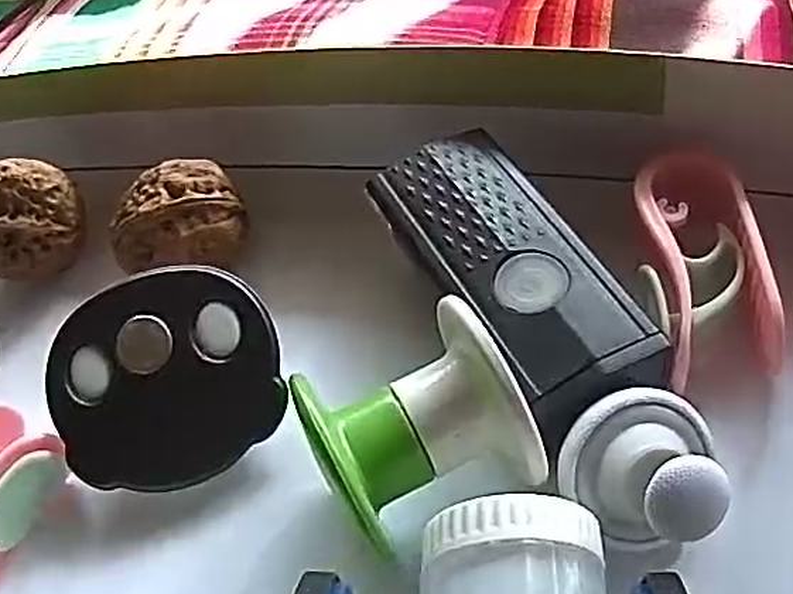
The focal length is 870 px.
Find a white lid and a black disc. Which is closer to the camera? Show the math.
White lid: pixel (512, 523), depth ≈ 11.9 cm
Black disc: pixel (161, 375), depth ≈ 15.1 cm
Comparison: 11.9 < 15.1
Closer: white lid
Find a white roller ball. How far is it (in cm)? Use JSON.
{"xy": [652, 471], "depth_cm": 12.7}
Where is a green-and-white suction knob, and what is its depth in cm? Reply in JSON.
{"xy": [410, 422], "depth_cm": 13.1}
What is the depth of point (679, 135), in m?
0.17
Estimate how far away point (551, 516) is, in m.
0.12
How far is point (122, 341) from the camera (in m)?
0.14
